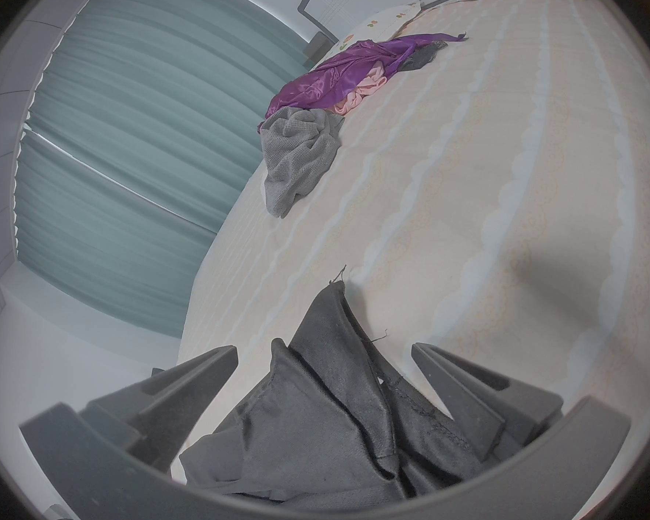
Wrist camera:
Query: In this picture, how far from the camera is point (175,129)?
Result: 97.5cm
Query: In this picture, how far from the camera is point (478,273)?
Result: 9.4cm
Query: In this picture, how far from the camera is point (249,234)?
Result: 47.8cm
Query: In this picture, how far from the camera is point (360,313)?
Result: 14.5cm
